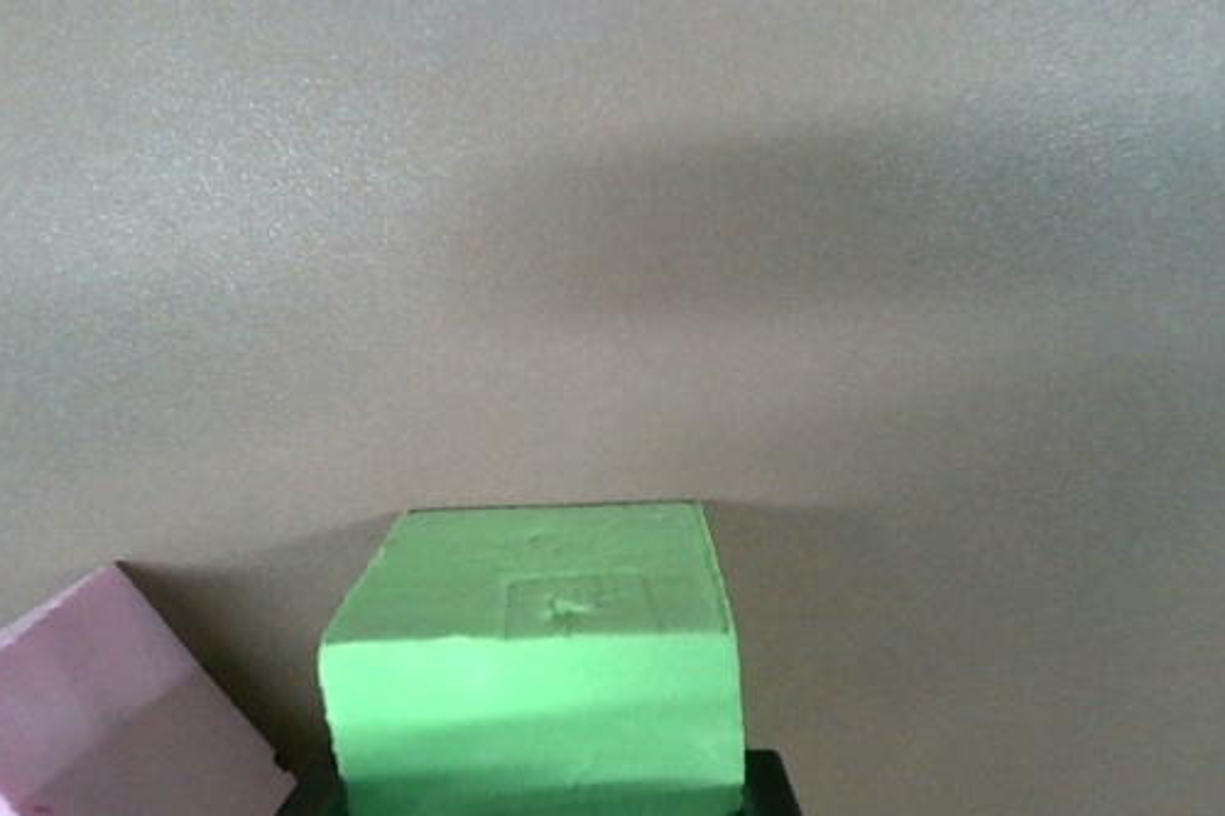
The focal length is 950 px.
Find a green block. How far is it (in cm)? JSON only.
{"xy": [530, 665], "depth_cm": 13.2}
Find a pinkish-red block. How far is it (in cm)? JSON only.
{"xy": [72, 755], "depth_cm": 15.5}
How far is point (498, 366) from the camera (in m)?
0.184
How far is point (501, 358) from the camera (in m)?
0.184
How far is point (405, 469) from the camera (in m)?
0.189
